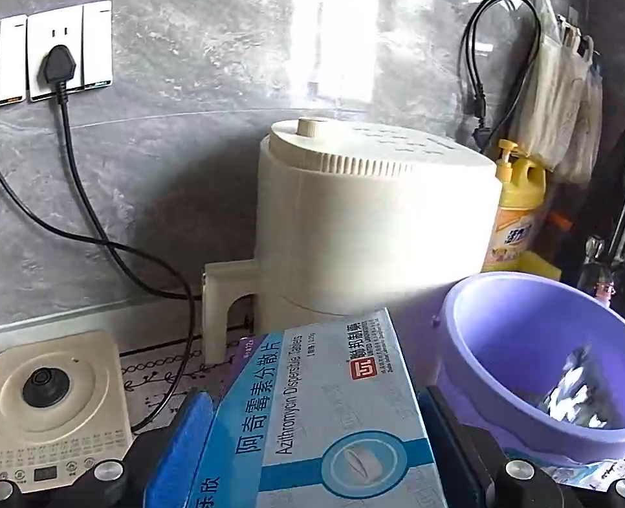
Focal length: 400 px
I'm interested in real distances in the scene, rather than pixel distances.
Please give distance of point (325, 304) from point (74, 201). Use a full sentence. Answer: A straight line from point (325, 304) to point (74, 201) would be 285 mm long.
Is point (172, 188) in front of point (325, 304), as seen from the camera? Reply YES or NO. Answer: NO.
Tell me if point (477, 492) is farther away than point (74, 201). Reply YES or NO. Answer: NO.
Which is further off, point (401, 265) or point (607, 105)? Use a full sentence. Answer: Comparing point (607, 105) and point (401, 265), the more distant object is point (607, 105).
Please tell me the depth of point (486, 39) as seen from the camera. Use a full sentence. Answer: The camera sees point (486, 39) at a depth of 513 mm.
